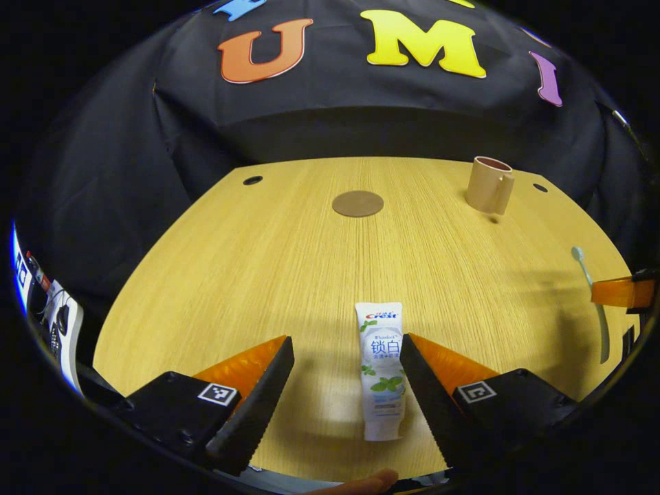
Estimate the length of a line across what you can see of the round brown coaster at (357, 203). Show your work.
Physical size ~ 8.2 cm
Edge pixels: (331, 203), (383, 203)
Size in the image = 383 - 331 = 52 px
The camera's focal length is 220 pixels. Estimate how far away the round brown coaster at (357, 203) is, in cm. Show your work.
Depth = focal length * physical size / size in the image = 220 * 8.2 / 52 = 34.7 cm
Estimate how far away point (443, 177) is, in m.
0.41
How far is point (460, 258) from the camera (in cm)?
23.8
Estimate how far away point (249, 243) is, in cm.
27.7
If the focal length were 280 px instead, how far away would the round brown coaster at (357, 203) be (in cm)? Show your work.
Depth = focal length * physical size / size in the image = 280 * 8.2 / 52 = 44.2 cm
